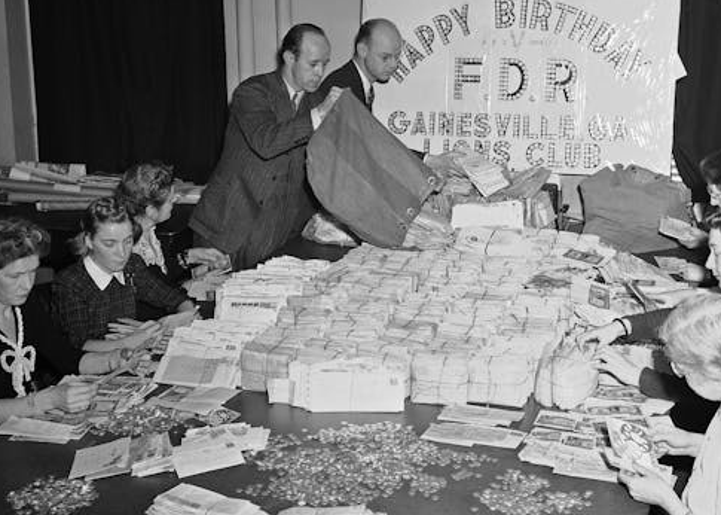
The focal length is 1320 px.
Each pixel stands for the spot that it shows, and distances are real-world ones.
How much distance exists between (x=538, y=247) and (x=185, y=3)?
3.53 meters

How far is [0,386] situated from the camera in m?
4.60

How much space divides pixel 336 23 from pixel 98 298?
372 cm

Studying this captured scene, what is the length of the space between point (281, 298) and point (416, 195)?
1337 millimetres

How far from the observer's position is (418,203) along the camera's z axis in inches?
247

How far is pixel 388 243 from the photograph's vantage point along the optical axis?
6150 mm

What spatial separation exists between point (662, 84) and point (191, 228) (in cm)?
293

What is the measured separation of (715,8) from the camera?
7707mm

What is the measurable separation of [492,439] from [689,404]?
858 mm

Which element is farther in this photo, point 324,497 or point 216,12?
point 216,12

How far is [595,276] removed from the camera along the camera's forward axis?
18.9 feet

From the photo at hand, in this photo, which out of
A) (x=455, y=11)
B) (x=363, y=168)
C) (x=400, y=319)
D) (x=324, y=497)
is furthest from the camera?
(x=455, y=11)

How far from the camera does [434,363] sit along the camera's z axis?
4454 millimetres

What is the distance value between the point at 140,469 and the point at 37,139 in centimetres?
570

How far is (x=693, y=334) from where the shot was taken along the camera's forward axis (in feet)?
11.2

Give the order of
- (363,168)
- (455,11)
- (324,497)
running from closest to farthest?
(324,497) < (363,168) < (455,11)

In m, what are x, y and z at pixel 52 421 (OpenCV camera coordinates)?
(-1.01, 0.54, 4.34)

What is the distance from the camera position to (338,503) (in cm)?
371

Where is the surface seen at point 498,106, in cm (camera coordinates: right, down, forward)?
(85, -93, 816)

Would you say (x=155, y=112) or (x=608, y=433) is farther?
(x=155, y=112)

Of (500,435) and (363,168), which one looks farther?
(363,168)

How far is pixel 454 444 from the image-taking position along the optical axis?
13.5ft

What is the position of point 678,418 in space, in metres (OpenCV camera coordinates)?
(1.10, 0.56, 4.55)
